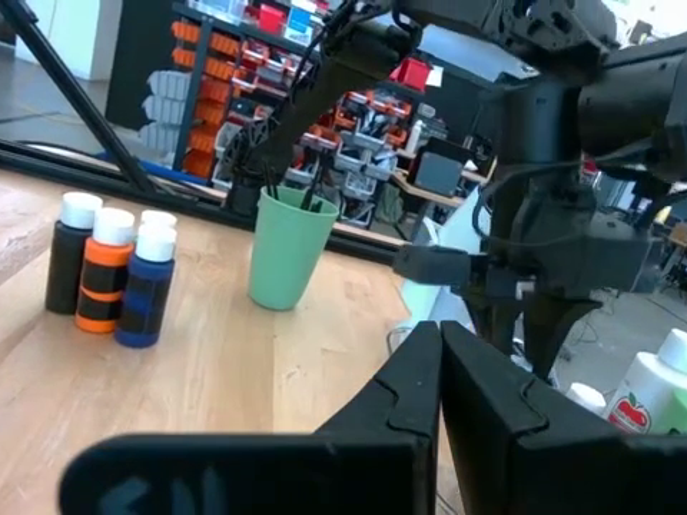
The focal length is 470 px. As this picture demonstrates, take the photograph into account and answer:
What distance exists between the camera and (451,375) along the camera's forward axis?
8.6 centimetres

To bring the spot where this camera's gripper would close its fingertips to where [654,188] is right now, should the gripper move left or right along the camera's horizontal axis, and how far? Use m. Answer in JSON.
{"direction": "right", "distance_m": 0.160}

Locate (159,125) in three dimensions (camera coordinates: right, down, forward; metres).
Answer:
(-0.969, -0.705, 2.595)

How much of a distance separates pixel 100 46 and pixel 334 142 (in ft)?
8.50

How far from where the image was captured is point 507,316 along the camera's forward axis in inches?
11.69

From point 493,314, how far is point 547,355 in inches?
2.29

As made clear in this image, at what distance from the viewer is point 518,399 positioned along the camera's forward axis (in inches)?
2.56

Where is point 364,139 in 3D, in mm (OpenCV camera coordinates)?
(104, -560, 2220)

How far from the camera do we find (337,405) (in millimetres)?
398

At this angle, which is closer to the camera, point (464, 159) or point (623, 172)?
point (623, 172)

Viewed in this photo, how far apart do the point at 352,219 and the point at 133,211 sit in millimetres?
1737

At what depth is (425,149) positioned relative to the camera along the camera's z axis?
2.23m

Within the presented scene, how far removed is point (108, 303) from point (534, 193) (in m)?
0.34

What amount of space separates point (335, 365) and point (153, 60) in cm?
358.4

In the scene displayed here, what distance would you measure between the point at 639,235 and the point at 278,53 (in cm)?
228.8

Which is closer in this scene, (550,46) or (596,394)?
(550,46)

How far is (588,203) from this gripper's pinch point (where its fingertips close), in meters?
0.23

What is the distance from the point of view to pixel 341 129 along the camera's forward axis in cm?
224.5

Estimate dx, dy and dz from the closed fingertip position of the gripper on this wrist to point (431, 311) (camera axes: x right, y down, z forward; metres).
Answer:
(0.072, 0.037, 0.379)

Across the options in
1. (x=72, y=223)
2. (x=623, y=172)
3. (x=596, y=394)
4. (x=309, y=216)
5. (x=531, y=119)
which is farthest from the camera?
(x=309, y=216)

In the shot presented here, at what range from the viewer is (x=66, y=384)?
341mm

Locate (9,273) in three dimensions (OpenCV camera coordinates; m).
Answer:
(-0.298, 0.015, 0.449)

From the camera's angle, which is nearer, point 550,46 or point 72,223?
point 550,46

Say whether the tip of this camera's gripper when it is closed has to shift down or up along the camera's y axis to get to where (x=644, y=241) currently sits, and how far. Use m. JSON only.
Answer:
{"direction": "up", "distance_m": 0.028}

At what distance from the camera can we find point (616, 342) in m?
3.05

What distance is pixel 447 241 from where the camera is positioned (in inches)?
18.78

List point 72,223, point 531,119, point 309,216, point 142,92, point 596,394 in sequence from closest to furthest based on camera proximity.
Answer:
point 531,119
point 596,394
point 72,223
point 309,216
point 142,92
